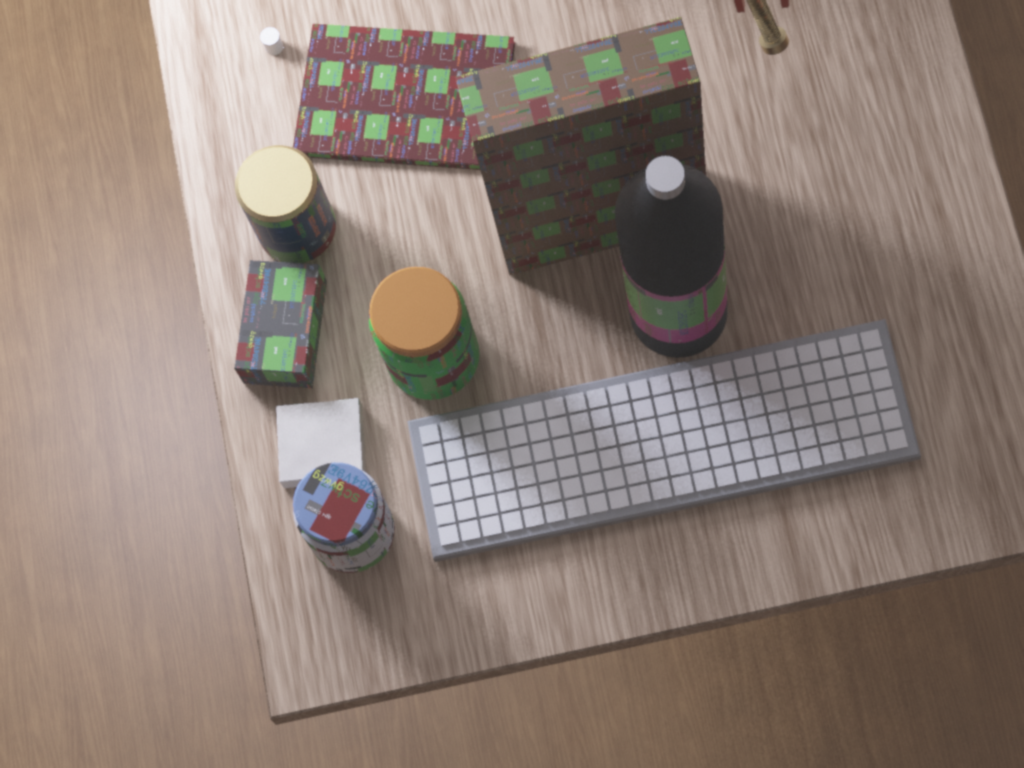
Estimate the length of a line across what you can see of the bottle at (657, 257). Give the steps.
Actual span ≈ 8.5 cm
Edge pixels: (621, 259), (724, 254)
Span in the image = sqrt((724 - 621)^2 + (259 - 254)^2) = 103 px
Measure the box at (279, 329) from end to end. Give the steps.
Actual span ≈ 11.1 cm
Edge pixels: (272, 385), (288, 263)
Span in the image = sqrt((288 - 272)^2 + (385 - 263)^2) = 123 px
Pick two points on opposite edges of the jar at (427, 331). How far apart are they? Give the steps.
Actual span ≈ 8.3 cm
Edge pixels: (378, 348), (469, 318)
Span in the image = sqrt((469 - 378)^2 + (348 - 318)^2) = 96 px
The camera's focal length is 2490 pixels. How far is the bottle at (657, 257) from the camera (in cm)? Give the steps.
Depth = focal length * actual span / span in the image = 2490 * 8.5 / 103 = 205.5 cm
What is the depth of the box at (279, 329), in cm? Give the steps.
Depth = focal length * actual span / span in the image = 2490 * 11.1 / 123 = 224.7 cm
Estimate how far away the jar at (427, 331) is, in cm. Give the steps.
Depth = focal length * actual span / span in the image = 2490 * 8.3 / 96 = 215.3 cm
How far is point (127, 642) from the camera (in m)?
2.957
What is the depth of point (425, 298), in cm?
213.1
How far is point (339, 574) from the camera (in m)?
2.191
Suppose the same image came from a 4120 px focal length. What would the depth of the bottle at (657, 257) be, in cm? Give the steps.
Depth = focal length * actual span / span in the image = 4120 * 8.5 / 103 = 340.0 cm
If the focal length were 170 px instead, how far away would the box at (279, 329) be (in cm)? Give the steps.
Depth = focal length * actual span / span in the image = 170 * 11.1 / 123 = 15.3 cm
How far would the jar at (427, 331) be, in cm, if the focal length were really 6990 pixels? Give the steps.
Depth = focal length * actual span / span in the image = 6990 * 8.3 / 96 = 604.3 cm
